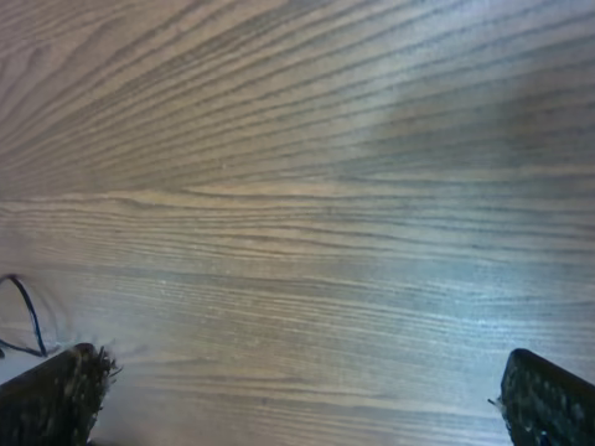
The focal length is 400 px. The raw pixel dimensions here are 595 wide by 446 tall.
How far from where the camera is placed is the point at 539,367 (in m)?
0.082

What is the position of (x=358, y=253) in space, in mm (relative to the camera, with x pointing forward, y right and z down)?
(254, 39, 19)

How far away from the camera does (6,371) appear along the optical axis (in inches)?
24.30

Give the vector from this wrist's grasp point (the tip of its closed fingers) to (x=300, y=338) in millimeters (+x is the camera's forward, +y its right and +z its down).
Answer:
(211, 0, 54)

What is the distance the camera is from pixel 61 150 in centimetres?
35.0

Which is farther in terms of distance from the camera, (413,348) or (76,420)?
(413,348)

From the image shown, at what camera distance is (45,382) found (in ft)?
0.241

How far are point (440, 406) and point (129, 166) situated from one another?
0.947ft

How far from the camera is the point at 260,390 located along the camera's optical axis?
1.160ft

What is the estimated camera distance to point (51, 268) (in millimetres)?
435

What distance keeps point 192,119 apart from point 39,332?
360mm

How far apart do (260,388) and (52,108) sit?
0.293 metres

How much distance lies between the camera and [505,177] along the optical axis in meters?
0.197

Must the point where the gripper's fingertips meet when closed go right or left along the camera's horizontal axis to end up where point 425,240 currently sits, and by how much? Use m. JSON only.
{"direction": "right", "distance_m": 0.071}

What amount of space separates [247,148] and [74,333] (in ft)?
1.155

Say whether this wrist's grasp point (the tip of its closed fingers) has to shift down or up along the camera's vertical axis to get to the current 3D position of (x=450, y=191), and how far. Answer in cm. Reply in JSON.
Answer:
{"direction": "up", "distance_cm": 5.1}

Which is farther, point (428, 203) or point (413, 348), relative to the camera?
point (413, 348)

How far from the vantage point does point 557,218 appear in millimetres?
193

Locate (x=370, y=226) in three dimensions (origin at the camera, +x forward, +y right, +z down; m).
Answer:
(0.242, 0.044, 0.002)

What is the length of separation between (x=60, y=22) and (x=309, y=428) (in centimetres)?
37.2

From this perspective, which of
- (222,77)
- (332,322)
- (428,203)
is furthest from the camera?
(332,322)

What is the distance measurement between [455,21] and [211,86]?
5.79 inches

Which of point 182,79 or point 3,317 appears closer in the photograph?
point 182,79

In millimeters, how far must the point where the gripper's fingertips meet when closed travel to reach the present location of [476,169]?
152

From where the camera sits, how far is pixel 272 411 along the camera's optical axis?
0.358m

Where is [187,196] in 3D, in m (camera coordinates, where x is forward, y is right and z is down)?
(0.302, -0.081, -0.020)

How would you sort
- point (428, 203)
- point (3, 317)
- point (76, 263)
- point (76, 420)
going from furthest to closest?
point (3, 317) → point (76, 263) → point (428, 203) → point (76, 420)
